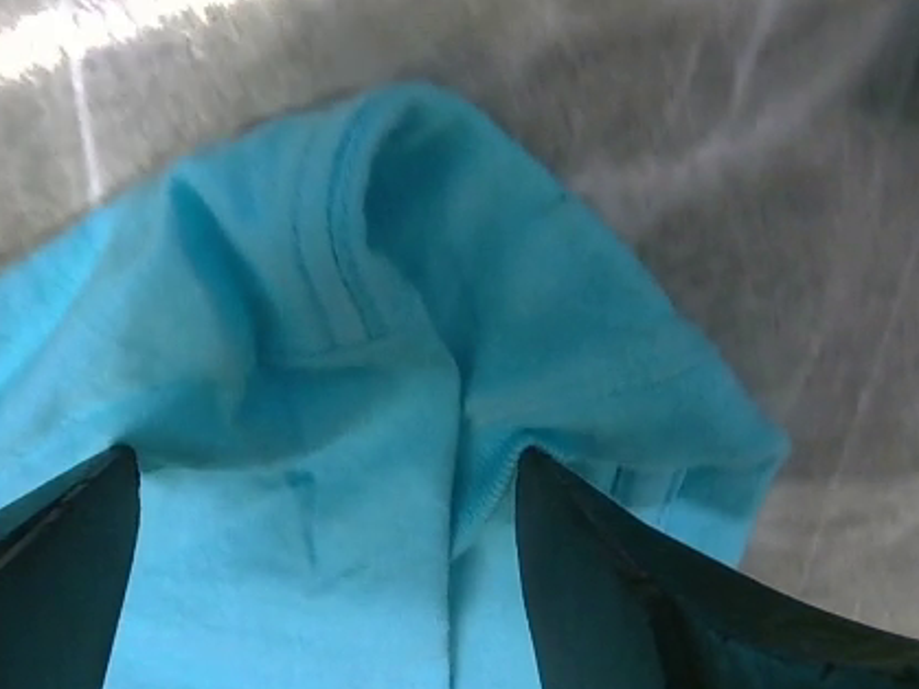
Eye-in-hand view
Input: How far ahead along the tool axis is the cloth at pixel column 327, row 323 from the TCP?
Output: 1.0 cm
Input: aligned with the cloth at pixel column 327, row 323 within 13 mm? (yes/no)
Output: no
